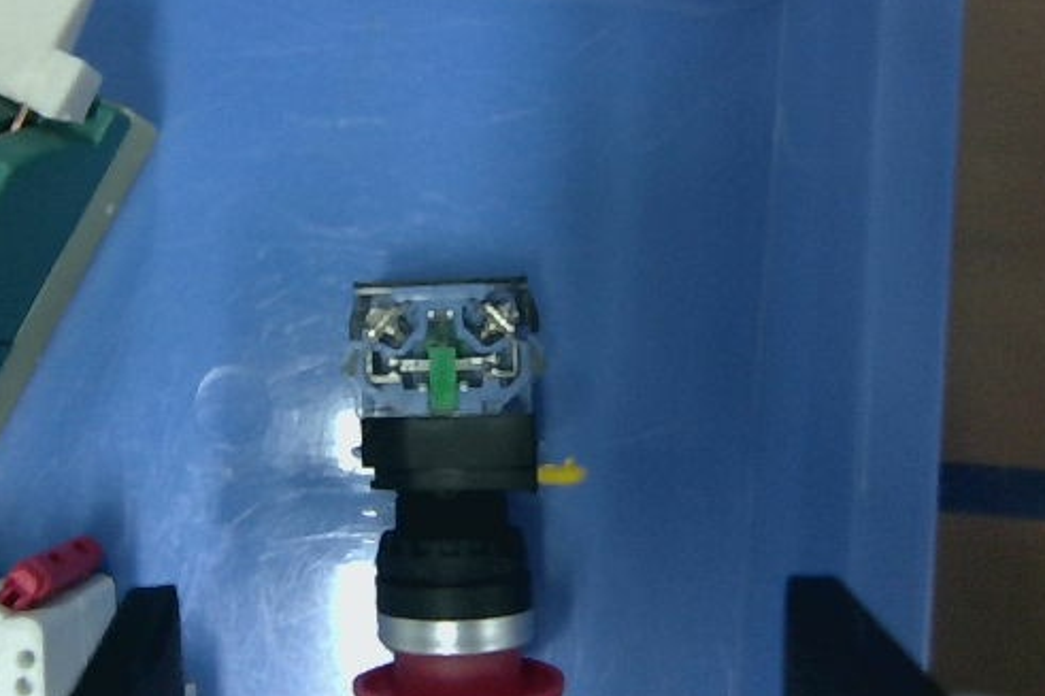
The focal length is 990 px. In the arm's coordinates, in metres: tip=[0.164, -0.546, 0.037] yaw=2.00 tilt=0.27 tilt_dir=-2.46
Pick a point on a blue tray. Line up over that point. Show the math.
Blue tray: pixel (588, 18)
Where the gripper would land: (474, 584)
Gap right in the image: about 0.027 m
Gap up in the image: about 0.113 m
Image right, in the arm's axes = (cos(yaw), sin(yaw)) = (cos(2.00), sin(2.00)) = (-0.416, 0.909)
Image up, in the arm's axes = (-sin(yaw), cos(yaw)) = (-0.909, -0.416)
Move = gap right * image right + gap up * image up = 0.027 * (-0.416, 0.909) + 0.113 * (-0.909, -0.416) = (-0.114, -0.022) m
Target = tip + move = (0.164, -0.546) + (-0.114, -0.022) = (0.050, -0.568) m
Length of the move = sqrt((-0.114)^2 + (-0.022)^2) = 0.116 m
Lined up before moving (within 0.02 m)? 0.116 >= 0.02, so no
